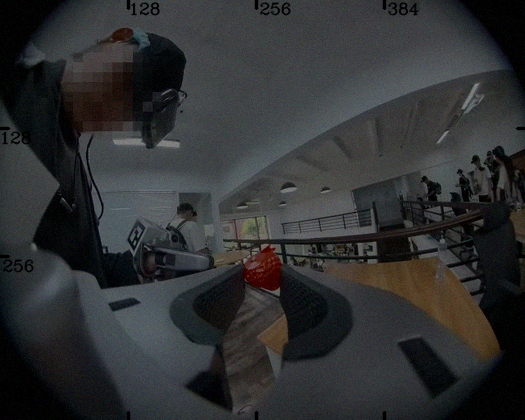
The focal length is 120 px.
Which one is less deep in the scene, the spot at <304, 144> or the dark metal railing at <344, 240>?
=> the dark metal railing at <344, 240>
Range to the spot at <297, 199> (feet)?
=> 22.7 feet
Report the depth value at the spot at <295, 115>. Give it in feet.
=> 4.3 feet
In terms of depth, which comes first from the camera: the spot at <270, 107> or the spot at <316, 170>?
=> the spot at <270, 107>
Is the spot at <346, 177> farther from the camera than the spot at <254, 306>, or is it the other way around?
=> the spot at <346, 177>
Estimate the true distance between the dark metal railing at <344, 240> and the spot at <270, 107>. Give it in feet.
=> 6.9 feet
